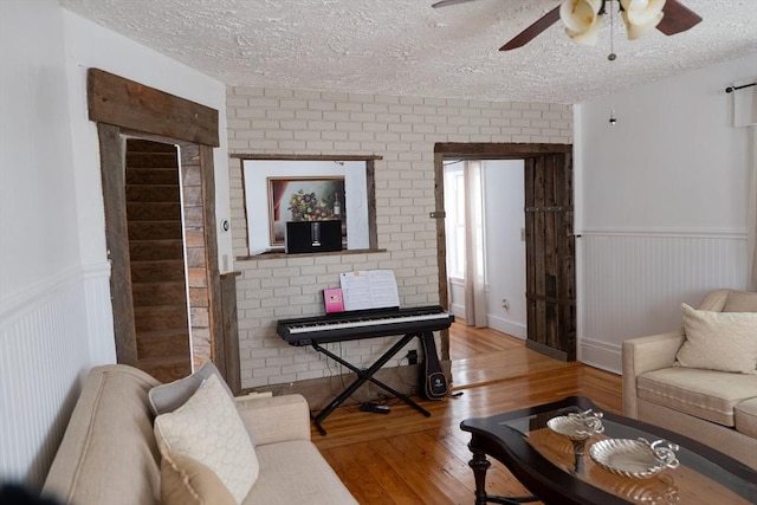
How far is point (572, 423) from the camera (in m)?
2.256
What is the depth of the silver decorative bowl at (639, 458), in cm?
197.9
